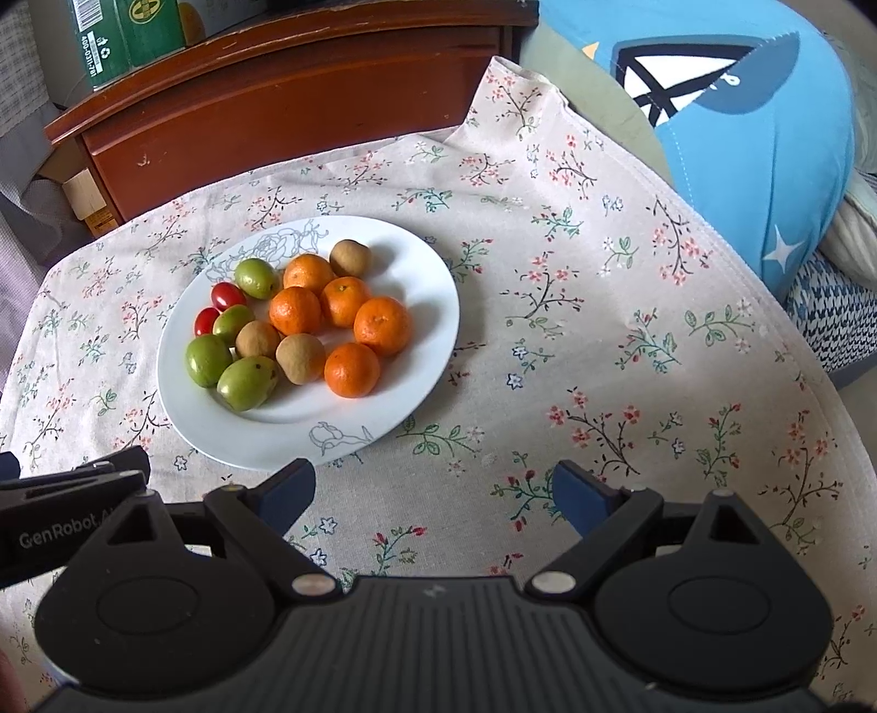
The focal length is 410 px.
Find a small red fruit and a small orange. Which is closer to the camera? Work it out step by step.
Small red fruit: at (226, 295), depth ≈ 25.0 cm
Small orange: at (351, 372), depth ≈ 20.7 cm
Comparison: 20.7 < 25.0
Closer: small orange
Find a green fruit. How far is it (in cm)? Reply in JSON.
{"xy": [248, 382], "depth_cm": 20.7}
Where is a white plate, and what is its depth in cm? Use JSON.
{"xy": [302, 422], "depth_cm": 21.2}
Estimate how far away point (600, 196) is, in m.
0.260
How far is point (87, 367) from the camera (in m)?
0.249
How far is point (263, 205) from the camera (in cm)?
33.0
